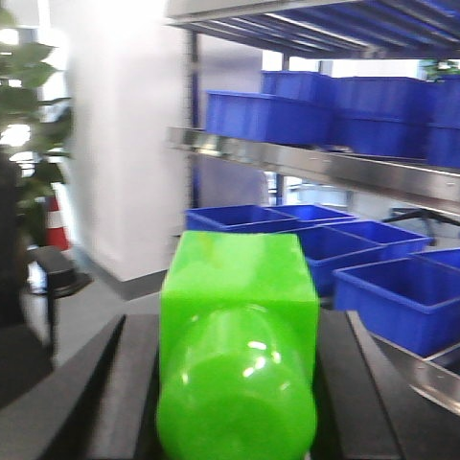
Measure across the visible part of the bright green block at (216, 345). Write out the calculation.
Real size ≈ 3.0 cm
Opposite edges: (159, 344), (315, 347)
Size in pixels = sqrt((315 - 159)^2 + (347 - 344)^2) = 156 px
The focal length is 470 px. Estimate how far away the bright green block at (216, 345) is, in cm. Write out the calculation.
Depth = focal length * real size / size in pixels = 470 * 3.0 / 156 = 9.0 cm
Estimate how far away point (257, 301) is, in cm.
8.8
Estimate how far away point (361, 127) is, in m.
1.870
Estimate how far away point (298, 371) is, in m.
0.082
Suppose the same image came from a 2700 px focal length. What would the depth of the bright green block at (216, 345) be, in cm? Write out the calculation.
Depth = focal length * real size / size in pixels = 2700 * 3.0 / 156 = 51.9 cm
